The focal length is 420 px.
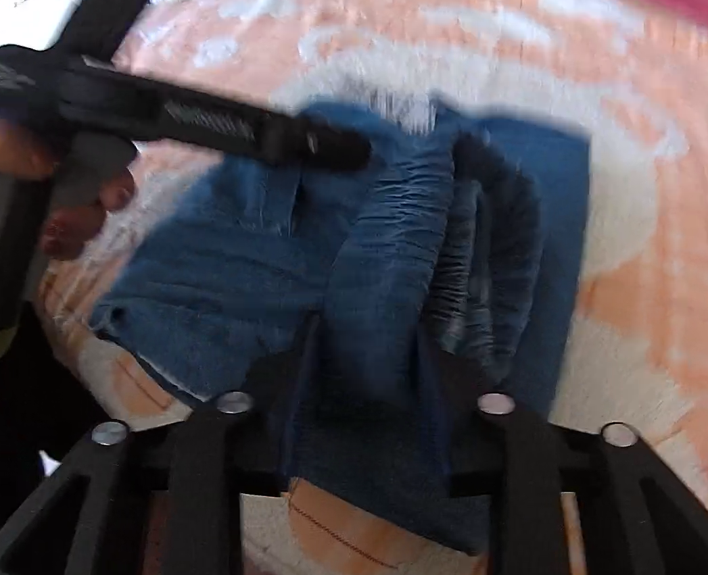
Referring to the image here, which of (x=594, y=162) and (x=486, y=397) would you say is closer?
(x=486, y=397)

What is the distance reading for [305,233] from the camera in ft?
0.532

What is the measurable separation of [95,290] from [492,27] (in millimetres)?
454

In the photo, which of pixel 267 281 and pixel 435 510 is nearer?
pixel 435 510

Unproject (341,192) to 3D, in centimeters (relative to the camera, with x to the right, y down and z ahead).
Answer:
(-0.5, -3.9, 16.7)

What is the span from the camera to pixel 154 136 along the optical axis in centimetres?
11.2

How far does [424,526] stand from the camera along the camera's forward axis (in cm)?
11.5

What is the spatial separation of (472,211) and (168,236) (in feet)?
0.406

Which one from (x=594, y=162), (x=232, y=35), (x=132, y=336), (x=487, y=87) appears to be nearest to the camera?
(x=132, y=336)

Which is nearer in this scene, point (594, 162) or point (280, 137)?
point (280, 137)

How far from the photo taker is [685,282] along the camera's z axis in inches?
6.70

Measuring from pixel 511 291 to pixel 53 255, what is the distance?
0.193 metres

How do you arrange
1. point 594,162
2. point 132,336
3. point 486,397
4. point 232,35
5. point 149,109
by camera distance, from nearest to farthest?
point 486,397 → point 149,109 → point 132,336 → point 594,162 → point 232,35

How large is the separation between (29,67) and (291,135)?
95mm

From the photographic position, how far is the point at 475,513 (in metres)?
0.112

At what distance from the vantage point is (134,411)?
0.185 m

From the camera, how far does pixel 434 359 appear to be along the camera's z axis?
3.86 inches

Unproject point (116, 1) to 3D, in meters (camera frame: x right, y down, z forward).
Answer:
(-0.083, -0.094, 0.100)

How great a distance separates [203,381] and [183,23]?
570 millimetres

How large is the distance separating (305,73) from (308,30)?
4.32 inches

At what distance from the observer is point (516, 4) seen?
41.8cm

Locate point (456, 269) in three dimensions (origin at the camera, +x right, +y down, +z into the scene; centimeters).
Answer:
(3.3, -0.6, 13.3)

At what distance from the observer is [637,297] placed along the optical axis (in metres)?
0.172
